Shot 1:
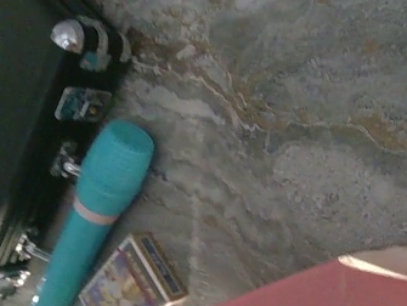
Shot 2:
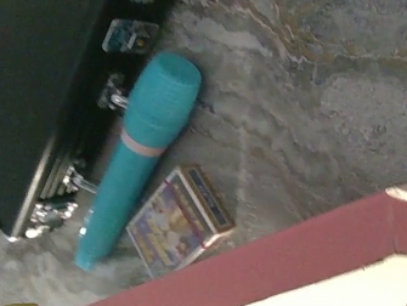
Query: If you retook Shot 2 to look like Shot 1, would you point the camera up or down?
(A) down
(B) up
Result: (B) up
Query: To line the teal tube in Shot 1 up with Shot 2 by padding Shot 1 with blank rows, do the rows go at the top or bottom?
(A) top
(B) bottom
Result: (B) bottom
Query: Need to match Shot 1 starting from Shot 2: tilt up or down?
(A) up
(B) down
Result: (A) up
